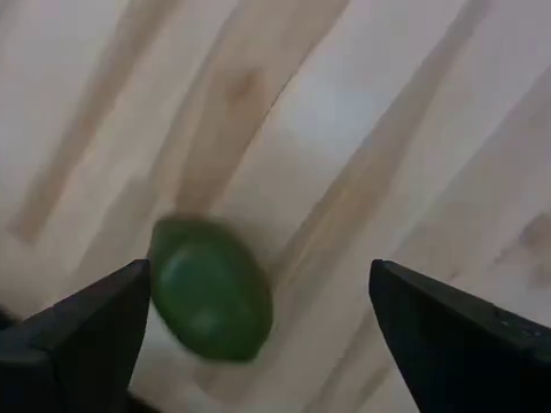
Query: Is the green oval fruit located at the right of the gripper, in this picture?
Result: Nope
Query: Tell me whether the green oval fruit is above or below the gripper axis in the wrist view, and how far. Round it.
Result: 1 inch down
